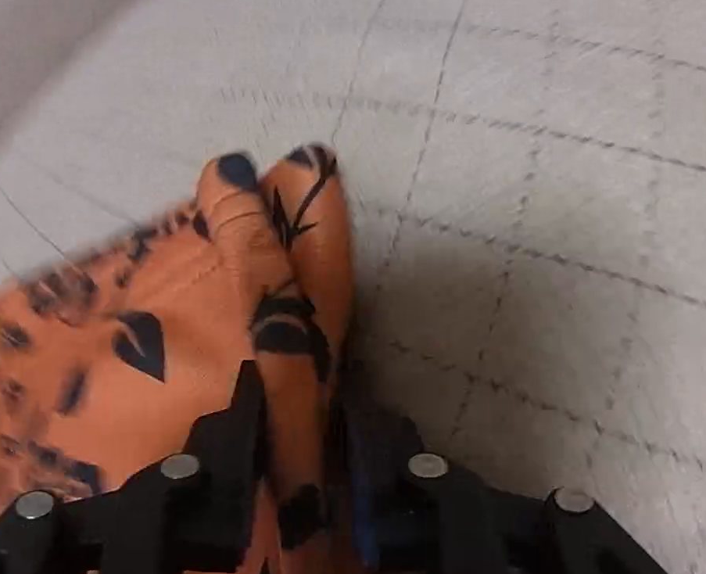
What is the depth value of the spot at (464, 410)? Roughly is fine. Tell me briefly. 11 centimeters or so.
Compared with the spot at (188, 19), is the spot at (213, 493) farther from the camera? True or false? False
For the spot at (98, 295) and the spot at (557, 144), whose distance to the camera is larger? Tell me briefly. Probably the spot at (98, 295).
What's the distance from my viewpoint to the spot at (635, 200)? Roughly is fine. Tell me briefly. Roughly 10 centimeters.
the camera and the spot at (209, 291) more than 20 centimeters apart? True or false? False
